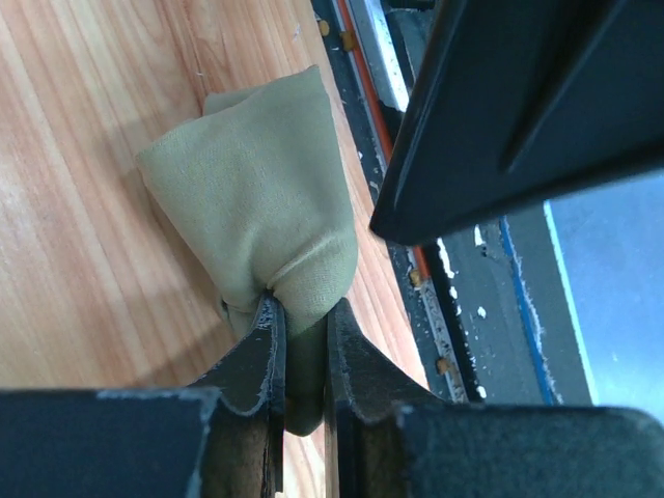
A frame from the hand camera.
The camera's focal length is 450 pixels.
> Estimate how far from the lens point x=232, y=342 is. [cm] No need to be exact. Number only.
15
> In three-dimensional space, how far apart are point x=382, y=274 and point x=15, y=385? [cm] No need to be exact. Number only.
14
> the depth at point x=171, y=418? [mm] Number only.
32
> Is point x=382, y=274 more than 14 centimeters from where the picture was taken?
yes
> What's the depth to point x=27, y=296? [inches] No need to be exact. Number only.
4
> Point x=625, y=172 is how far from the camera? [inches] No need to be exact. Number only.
3
